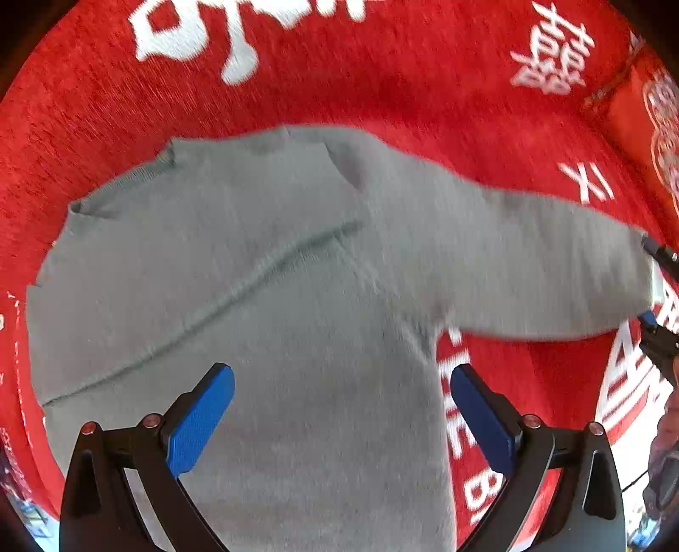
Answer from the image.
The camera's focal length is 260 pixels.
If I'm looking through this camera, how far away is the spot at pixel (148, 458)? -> It's roughly 1.9 inches from the lens.
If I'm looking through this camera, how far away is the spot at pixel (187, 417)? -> It's roughly 2.8 inches from the lens.
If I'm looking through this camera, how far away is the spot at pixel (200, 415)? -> It's roughly 3.2 inches from the lens.
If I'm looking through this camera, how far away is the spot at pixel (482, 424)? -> It's roughly 3.1 inches from the lens.
